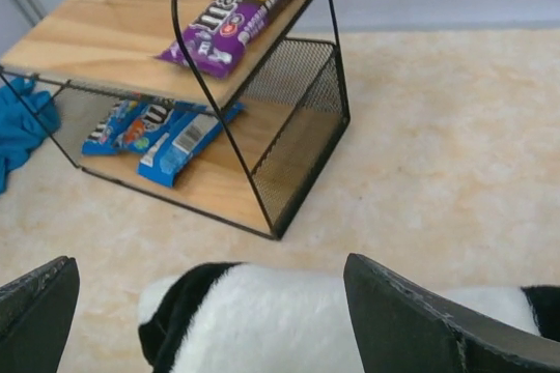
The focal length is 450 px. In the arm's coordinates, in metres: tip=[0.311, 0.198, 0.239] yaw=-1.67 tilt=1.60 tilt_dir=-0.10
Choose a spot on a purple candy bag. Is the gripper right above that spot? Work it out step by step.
Purple candy bag: at (249, 4)
Spot straight below the gripper: (260, 343)
Gap right in the image ≈ 0.017 m (as if seen from straight overhead; perspective puts the point's pixel left of the landing spot)
Gap up in the image ≈ 0.228 m
Image right, in the arm's axes = (cos(yaw), sin(yaw)) = (cos(-1.67), sin(-1.67)) = (-0.099, -0.995)
Image up, in the arm's axes = (-sin(yaw), cos(yaw)) = (0.995, -0.099)
Move = gap right * image right + gap up * image up = 0.017 * (-0.099, -0.995) + 0.228 * (0.995, -0.099) = (0.225, -0.039) m
Goal = tip + move = (0.311, 0.198) + (0.225, -0.039) = (0.536, 0.159) m
Distance to move = sqrt(0.225^2 + (-0.039)^2) = 0.228 m
Lined up (within 0.02 m)? 0.228 >= 0.02, so no
